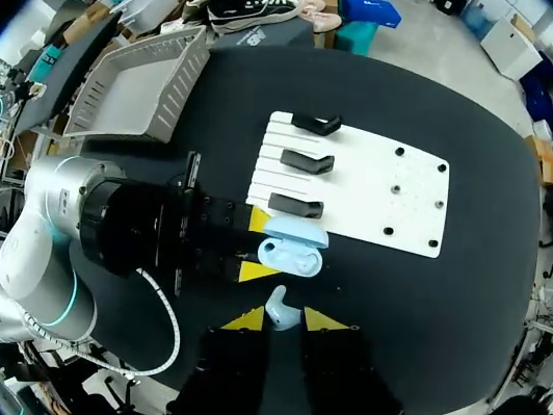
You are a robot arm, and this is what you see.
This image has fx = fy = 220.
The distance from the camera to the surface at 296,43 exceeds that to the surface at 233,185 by 202 millimeters.
